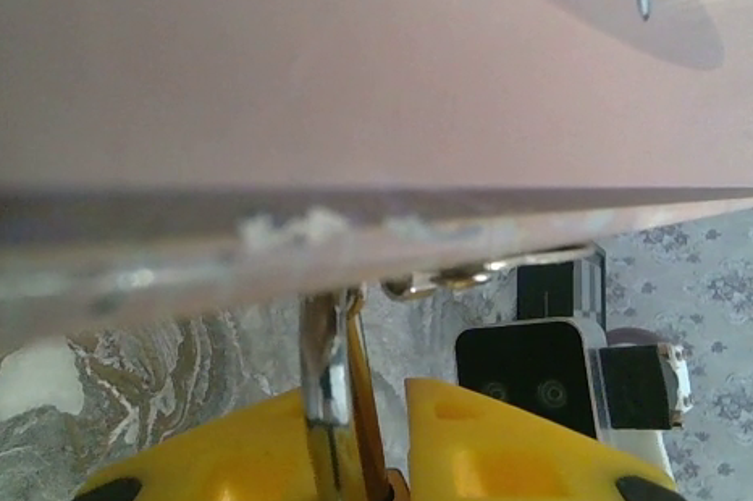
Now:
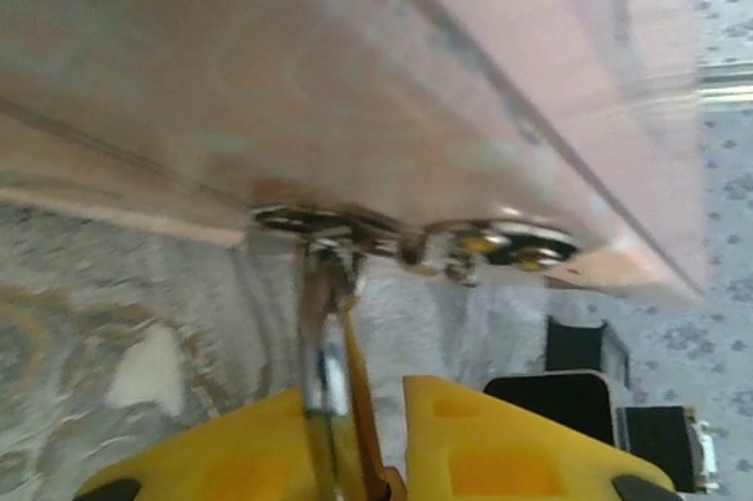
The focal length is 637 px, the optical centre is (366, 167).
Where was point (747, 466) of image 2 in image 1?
[721, 347]
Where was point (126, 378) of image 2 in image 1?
[6, 390]
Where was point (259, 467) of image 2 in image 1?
on the gripper
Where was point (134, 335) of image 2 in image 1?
[10, 343]
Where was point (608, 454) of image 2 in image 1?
on the gripper
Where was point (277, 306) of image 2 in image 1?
hidden
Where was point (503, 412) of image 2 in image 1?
on the gripper
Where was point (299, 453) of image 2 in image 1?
on the gripper
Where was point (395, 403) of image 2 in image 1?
on the gripper
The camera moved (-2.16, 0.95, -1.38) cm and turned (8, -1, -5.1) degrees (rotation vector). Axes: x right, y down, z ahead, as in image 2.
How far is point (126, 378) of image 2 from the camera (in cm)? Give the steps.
In image 1: (6, 390)
Lens distortion: small
Without the rotation = (6, 390) rotated by (-8, 1, 5.1) degrees = (-23, 458)
Disparity in x = -23 − 126 = -149 px
Pixels from centre = -23 − 366 = -389 px
Depth = (focal length × move right − pixels from centre × move ahead) ÷ disparity = (637 × (-2.16) − (-389) × (-1.38)) ÷ (-149) = (-1375.92 − 536.82) ÷ (-149) = -1912.74 ÷ (-149) = 12.8 cm
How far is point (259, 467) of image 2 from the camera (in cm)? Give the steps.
In image 1: it moves with the camera, so can't triangulate
Depth by eye ≈ 6.5 cm
